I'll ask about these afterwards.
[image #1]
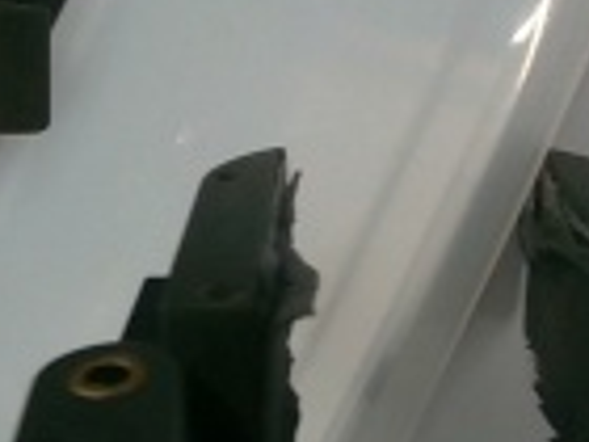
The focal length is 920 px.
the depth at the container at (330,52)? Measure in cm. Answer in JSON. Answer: {"estimate_cm": 12.3}
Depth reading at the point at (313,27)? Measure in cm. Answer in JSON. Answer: {"estimate_cm": 12.7}
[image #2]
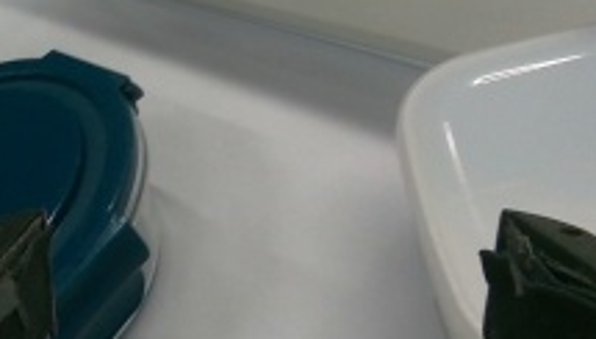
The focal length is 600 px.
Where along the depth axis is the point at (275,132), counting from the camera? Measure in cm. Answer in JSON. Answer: {"estimate_cm": 29.4}
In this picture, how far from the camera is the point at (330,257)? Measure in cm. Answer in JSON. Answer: {"estimate_cm": 24.3}
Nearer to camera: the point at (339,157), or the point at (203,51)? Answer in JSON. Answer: {"estimate": "point at (339,157)"}
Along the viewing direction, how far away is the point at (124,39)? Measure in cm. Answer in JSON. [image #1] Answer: {"estimate_cm": 16.1}
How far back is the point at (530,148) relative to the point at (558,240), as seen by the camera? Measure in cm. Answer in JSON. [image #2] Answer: {"estimate_cm": 8.9}
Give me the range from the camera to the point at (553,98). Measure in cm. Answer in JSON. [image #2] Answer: {"estimate_cm": 18.7}
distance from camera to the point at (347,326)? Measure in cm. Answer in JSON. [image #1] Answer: {"estimate_cm": 10.7}
